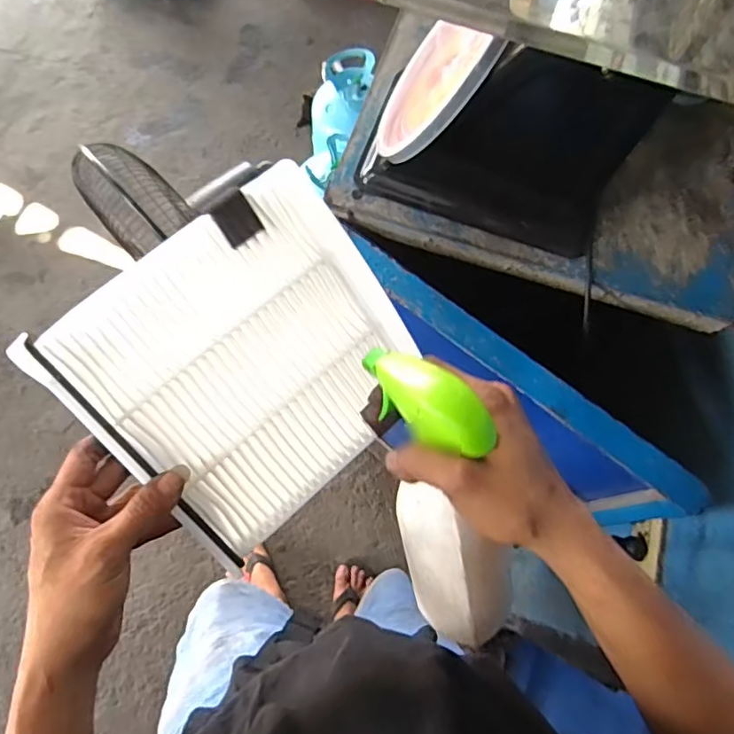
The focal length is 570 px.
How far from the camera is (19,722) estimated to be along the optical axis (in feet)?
1.073

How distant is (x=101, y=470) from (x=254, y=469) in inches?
4.29

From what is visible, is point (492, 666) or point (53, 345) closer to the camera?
point (53, 345)

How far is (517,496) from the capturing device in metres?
0.339

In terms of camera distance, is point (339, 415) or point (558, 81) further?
point (558, 81)

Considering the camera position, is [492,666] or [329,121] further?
[329,121]

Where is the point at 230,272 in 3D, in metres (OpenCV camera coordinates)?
(-0.095, -0.066, 0.389)

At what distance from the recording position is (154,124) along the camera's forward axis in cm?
169.0

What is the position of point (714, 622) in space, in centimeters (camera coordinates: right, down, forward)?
(35.5, 26.1, 62.6)

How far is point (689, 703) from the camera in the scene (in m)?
0.348

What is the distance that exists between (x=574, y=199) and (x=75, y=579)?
60.2 cm

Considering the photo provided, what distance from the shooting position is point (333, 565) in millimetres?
1434

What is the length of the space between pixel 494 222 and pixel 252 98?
4.287ft

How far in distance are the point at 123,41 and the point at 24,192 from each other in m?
0.581

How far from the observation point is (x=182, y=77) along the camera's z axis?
170.8cm

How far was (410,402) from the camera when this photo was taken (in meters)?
0.354

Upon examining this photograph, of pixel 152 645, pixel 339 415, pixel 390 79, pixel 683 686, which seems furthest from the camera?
pixel 152 645

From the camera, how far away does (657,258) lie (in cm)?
69.8

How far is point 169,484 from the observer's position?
0.381 meters

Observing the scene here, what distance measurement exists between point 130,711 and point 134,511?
1.283 meters

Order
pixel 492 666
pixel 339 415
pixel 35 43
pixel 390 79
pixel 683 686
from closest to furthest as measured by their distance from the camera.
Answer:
pixel 683 686 → pixel 339 415 → pixel 492 666 → pixel 390 79 → pixel 35 43

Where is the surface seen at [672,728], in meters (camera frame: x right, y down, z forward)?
(0.178, 0.211, 0.360)

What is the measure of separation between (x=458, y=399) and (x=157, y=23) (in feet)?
6.402
